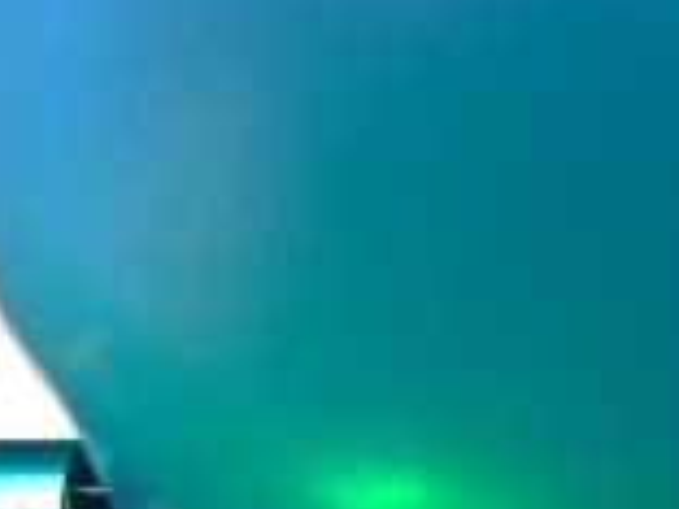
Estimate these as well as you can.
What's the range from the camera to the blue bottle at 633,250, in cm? Looks like 4.5 cm.
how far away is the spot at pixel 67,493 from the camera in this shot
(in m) I'd estimate 0.089 m.
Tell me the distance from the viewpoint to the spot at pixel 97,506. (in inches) The depth is 3.5 in.
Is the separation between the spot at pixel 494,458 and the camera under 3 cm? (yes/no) no
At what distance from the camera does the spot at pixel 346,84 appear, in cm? Its depth is about 4.6 cm.
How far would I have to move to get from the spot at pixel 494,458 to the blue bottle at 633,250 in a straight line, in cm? 1.2 cm or so.
